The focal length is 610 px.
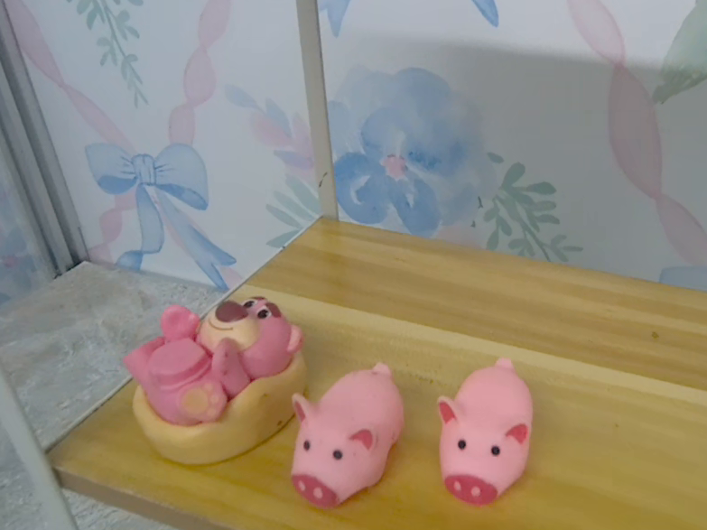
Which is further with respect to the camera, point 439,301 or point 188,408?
point 439,301

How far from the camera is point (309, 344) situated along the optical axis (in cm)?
28.5

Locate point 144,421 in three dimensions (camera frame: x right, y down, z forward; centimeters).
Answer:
(-7.1, 5.3, 23.4)

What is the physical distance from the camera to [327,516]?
205mm

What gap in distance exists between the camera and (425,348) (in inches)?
10.73

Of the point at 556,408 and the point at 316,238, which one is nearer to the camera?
the point at 556,408

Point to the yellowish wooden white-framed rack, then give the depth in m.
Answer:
(644,505), 0.188 m

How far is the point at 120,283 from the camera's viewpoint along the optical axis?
0.676 m

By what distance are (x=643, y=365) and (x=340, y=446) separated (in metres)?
0.140

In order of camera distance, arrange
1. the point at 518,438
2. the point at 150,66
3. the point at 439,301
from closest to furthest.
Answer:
the point at 518,438
the point at 439,301
the point at 150,66

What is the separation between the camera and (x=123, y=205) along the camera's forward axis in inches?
27.36

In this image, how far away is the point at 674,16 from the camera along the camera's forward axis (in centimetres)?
38.0

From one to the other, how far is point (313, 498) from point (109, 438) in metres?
0.088

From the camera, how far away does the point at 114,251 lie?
733mm

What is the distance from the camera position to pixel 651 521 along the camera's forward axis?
183mm

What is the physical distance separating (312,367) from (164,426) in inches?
2.53

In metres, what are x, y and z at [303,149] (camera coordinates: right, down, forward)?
(-0.038, -0.092, 0.562)

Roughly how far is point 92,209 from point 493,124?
451mm
